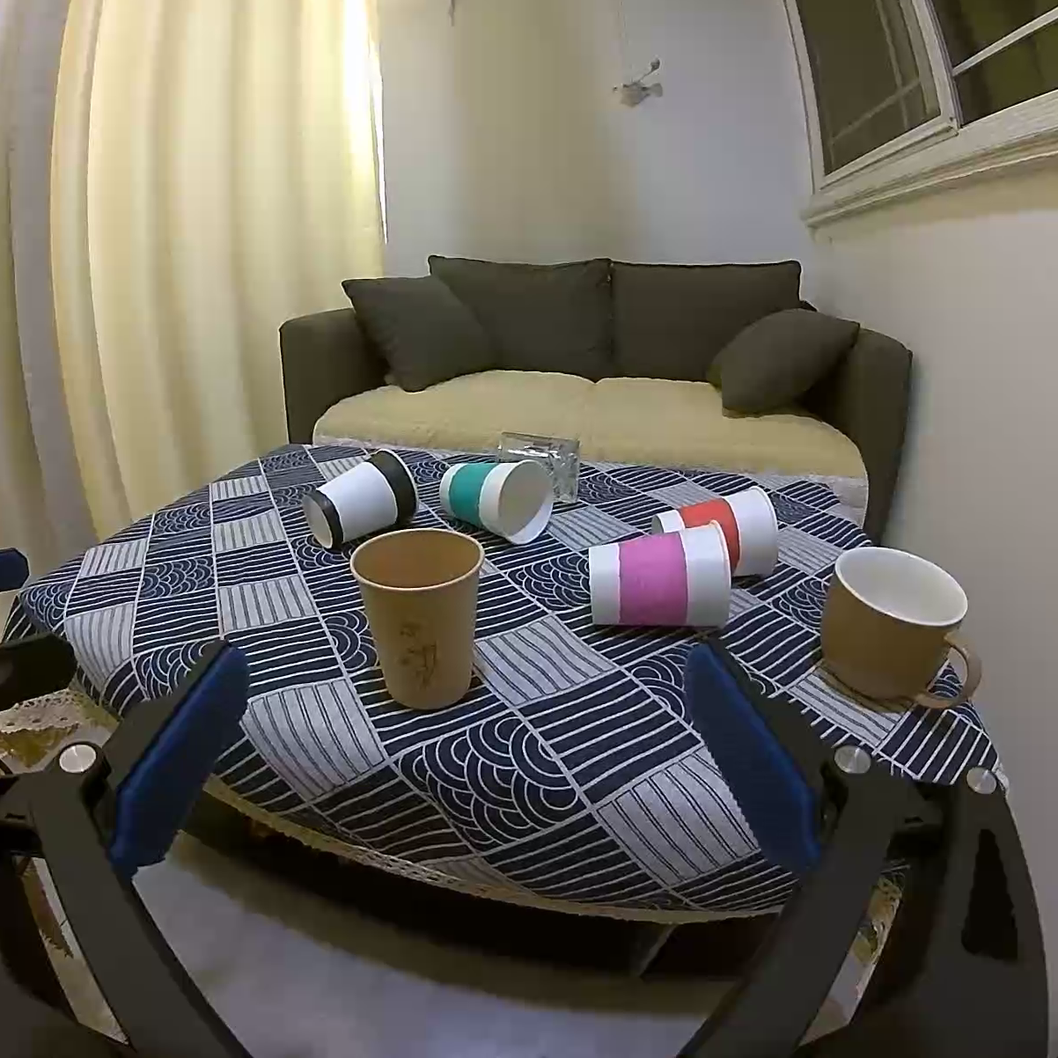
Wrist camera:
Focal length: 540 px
**Would a stick that only spans the distance from the camera to the teal-banded cup at x=504, y=499 be long enough to touch the brown mug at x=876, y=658 from the camera?**
yes

**In pixel coordinates, is x of the brown paper cup at x=412, y=614 minus x of the brown mug positive or negative?**
negative

**If the brown paper cup at x=412, y=614 and the brown mug swapped places, would the brown paper cup at x=412, y=614 end up farther left in the picture?**
no

**If a torch held at the camera lights two identical objects, which ends up lit more strongly, the brown paper cup at x=412, y=614 or the teal-banded cup at x=504, y=499?**
the brown paper cup

